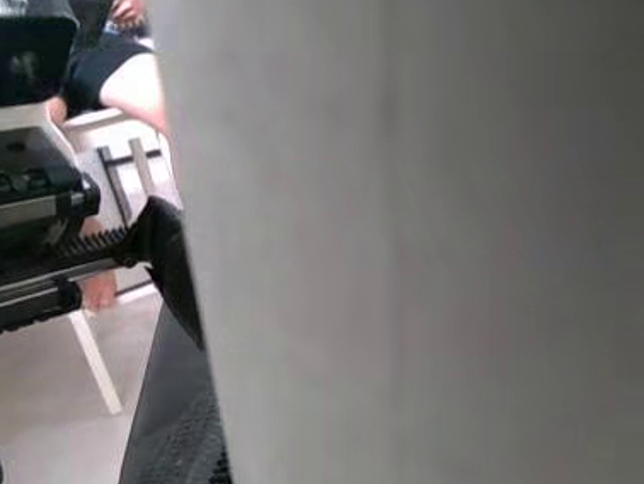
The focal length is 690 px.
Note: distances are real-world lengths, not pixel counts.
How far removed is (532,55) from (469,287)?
16 millimetres

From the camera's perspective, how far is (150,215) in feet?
0.730

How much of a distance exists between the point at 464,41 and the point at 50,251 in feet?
0.676

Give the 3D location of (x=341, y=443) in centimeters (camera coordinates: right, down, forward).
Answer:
(0.2, 1.6, 5.7)

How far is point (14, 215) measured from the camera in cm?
20.6

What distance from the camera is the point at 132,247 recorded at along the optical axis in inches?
8.98

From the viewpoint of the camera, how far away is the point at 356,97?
4.5 centimetres

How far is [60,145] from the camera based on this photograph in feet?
0.708

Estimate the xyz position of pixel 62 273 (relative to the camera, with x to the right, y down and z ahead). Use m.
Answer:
(-0.080, 0.010, 0.225)

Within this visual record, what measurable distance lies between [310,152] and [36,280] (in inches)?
7.69

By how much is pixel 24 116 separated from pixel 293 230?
184 mm

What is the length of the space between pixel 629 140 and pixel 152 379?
0.378 meters

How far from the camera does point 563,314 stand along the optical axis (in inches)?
1.81

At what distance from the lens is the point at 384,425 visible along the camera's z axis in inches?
2.13

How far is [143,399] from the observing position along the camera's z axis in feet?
1.258

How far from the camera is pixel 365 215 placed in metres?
0.048

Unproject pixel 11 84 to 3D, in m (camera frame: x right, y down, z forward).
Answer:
(-0.084, -0.043, 0.197)
